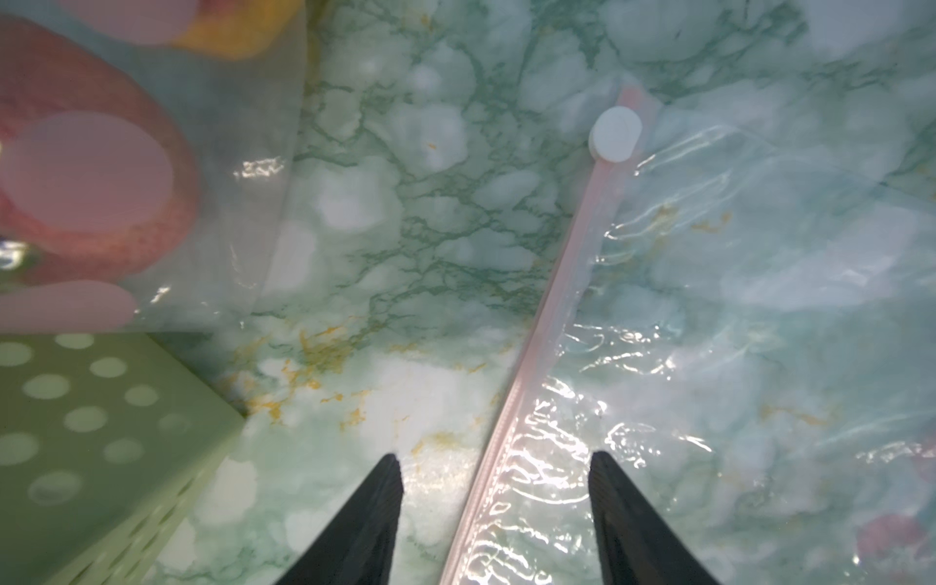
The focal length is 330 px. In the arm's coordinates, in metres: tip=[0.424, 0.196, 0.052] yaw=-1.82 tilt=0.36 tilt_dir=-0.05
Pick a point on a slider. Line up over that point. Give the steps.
Slider: at (615, 134)
Spot straight below the gripper: (494, 410)
Error right in the image: about 0.040 m
Error up in the image: about 0.098 m
Image right, in the arm's axes = (cos(yaw), sin(yaw)) = (cos(-1.82), sin(-1.82)) = (-0.247, -0.969)
Image up, in the arm's axes = (-sin(yaw), cos(yaw)) = (0.969, -0.247)
Move = error right * image right + error up * image up = 0.040 * (-0.247, -0.969) + 0.098 * (0.969, -0.247) = (0.085, -0.063) m
New position = tip + move = (0.424, 0.196) + (0.085, -0.063) = (0.509, 0.133) m
Distance to move = sqrt(0.085^2 + (-0.063)^2) = 0.106 m
Already lined up (within 0.02 m)? 0.106 >= 0.02, so no
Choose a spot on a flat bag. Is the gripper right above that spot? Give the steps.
Flat bag: at (734, 303)
Spot straight below the gripper: (494, 410)
Error right in the image: about 0.087 m
Error up in the image: about 0.043 m
Image right, in the arm's axes = (cos(yaw), sin(yaw)) = (cos(-1.82), sin(-1.82)) = (-0.247, -0.969)
Image up, in the arm's axes = (-sin(yaw), cos(yaw)) = (0.969, -0.247)
Move = error right * image right + error up * image up = 0.087 * (-0.247, -0.969) + 0.043 * (0.969, -0.247) = (0.020, -0.095) m
New position = tip + move = (0.424, 0.196) + (0.020, -0.095) = (0.444, 0.101) m
Distance to move = sqrt(0.020^2 + (-0.095)^2) = 0.097 m
Lined up (within 0.02 m)? 0.097 >= 0.02, so no
